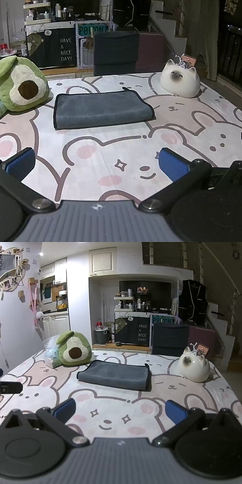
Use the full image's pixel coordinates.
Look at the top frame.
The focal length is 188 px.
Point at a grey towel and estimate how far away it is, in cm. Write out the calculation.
Pixel: (101, 109)
Endpoints: (53, 113), (147, 103)
Size in the image = √((147 - 53)² + (113 - 103)²) = 95 px
Real size ≈ 29.8 cm
Depth = focal length · real size / size in the image = 188 · 29.8 / 95 = 59.0 cm
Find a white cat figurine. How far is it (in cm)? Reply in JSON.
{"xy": [180, 82], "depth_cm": 65.9}
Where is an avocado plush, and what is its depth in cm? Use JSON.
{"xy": [19, 84], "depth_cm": 55.5}
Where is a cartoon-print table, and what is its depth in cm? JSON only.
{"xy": [102, 163], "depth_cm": 41.0}
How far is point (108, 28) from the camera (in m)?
2.148
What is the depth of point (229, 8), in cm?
155.6
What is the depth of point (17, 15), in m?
2.166
